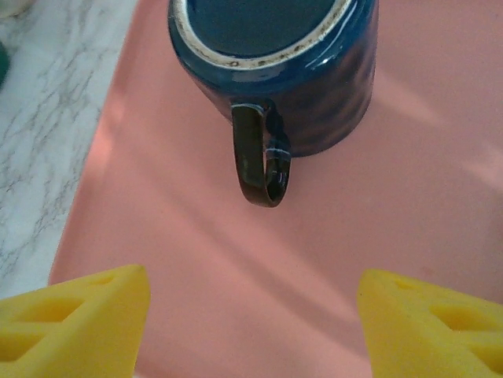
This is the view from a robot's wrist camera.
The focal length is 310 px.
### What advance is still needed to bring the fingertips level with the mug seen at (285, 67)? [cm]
About 4.3 centimetres, forward only.

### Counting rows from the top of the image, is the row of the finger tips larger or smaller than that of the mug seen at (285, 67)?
The row number is larger for the finger tips.

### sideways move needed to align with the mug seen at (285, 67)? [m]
Should be 0.010 metres right.

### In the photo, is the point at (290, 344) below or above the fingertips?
In the photo, the point at (290, 344) is below the fingertips.

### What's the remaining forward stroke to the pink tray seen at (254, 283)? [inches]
Something like 2.4 inches.

